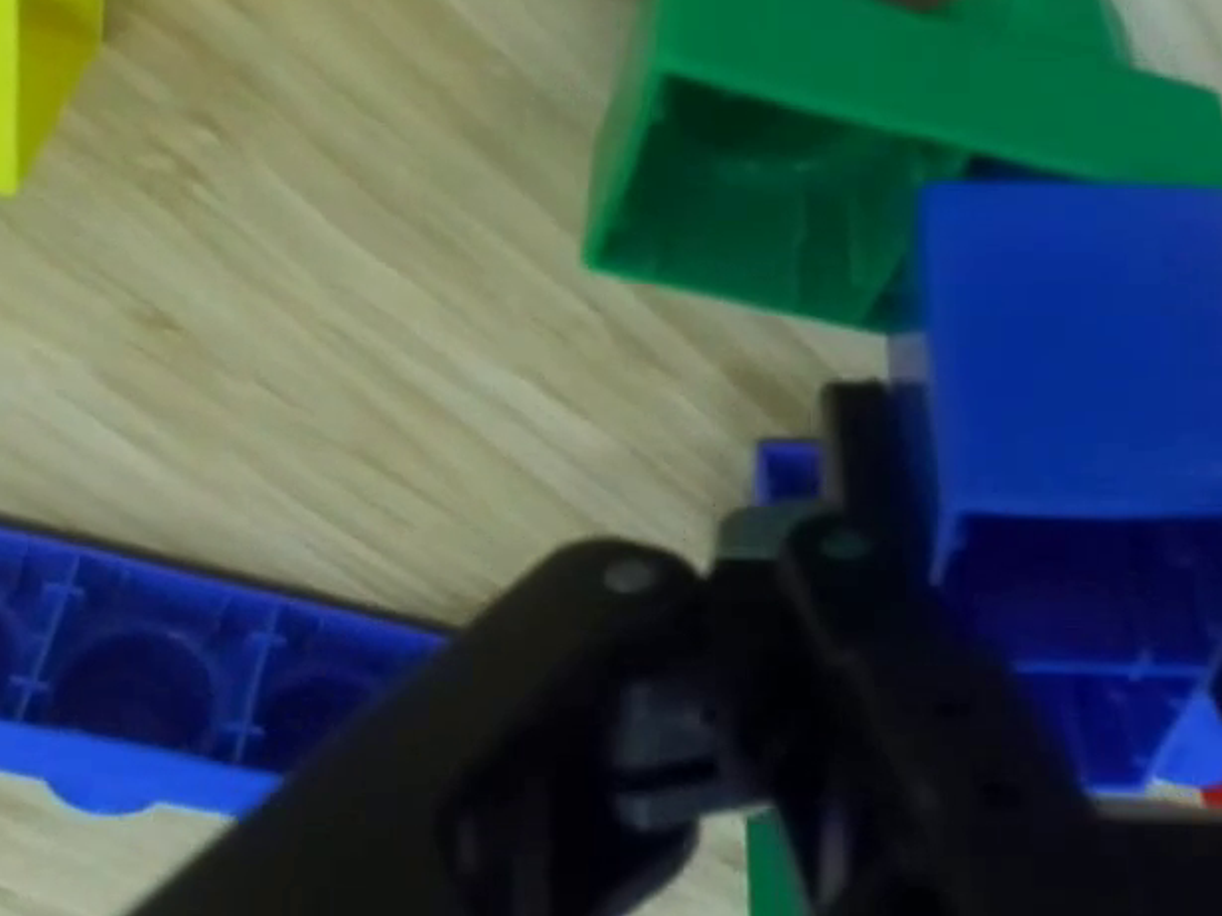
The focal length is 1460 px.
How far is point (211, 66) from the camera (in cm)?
18.1
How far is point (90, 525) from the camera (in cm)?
23.9
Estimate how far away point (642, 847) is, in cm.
11.9
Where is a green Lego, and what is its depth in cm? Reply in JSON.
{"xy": [809, 98], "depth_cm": 14.5}
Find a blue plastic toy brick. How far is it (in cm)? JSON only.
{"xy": [6, 650], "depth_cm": 22.8}
